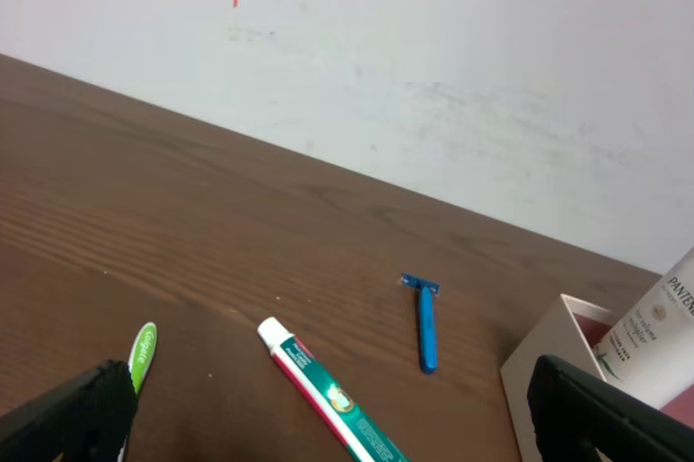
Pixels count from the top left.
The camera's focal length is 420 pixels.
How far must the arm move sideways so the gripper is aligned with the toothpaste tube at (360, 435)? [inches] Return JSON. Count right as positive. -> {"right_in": 0.9}
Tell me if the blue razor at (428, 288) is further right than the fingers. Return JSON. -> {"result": true}
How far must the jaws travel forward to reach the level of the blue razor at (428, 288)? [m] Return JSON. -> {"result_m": 0.268}
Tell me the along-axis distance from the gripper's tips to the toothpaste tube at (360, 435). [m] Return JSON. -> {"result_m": 0.101}
